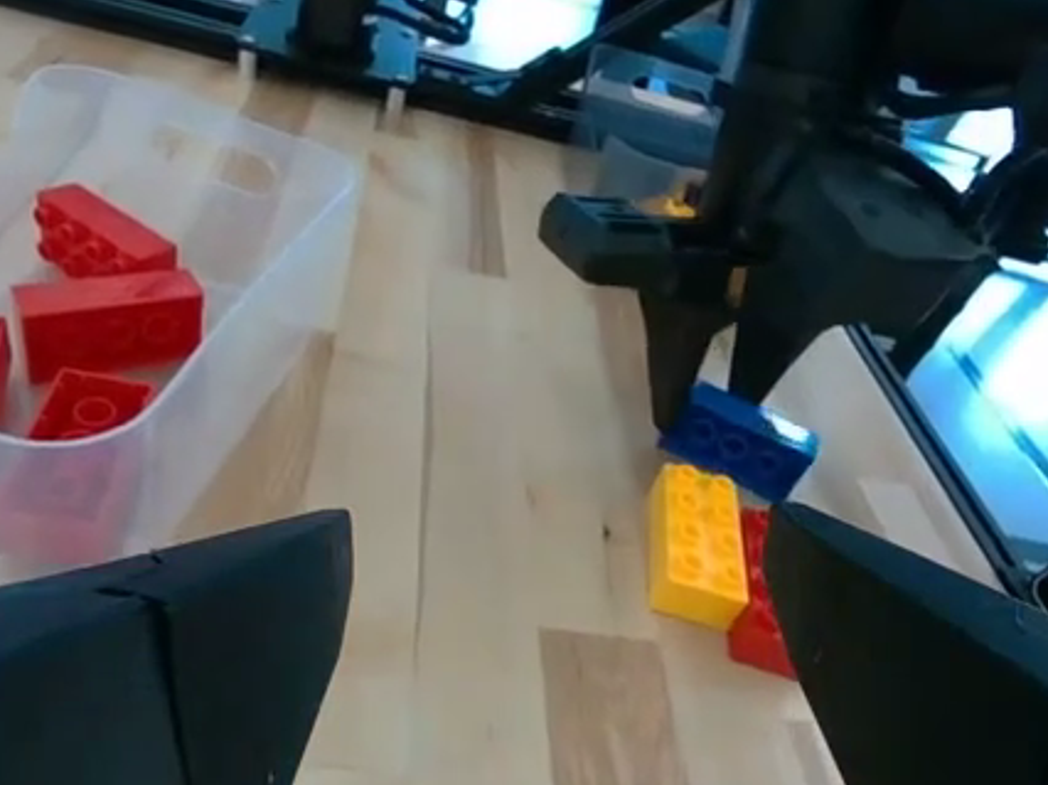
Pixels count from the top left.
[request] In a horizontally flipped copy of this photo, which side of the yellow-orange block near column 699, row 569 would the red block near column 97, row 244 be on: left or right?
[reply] right
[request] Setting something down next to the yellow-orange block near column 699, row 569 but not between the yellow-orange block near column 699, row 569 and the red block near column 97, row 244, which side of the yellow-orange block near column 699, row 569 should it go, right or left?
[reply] right
